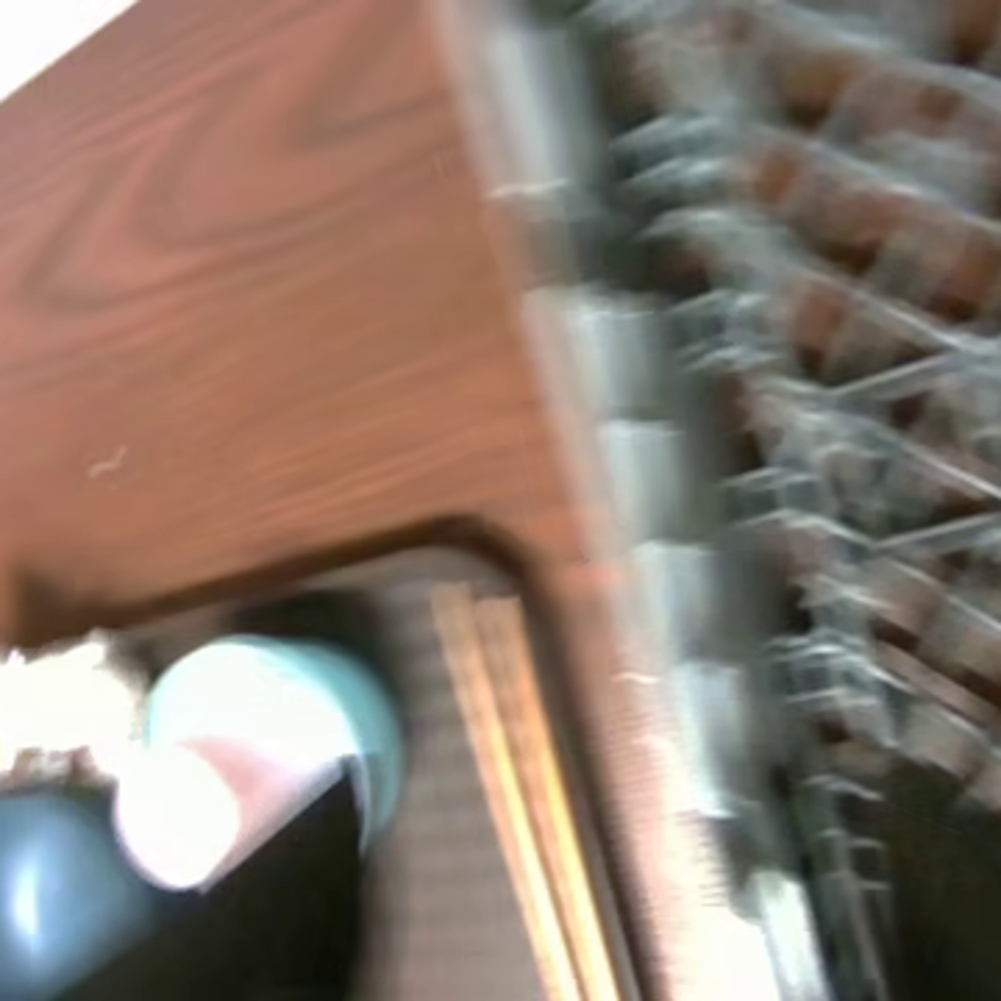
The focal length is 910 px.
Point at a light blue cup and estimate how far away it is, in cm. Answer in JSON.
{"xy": [285, 696], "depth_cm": 39.1}
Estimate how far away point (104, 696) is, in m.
0.456
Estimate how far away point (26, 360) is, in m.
0.498
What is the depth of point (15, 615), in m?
0.523
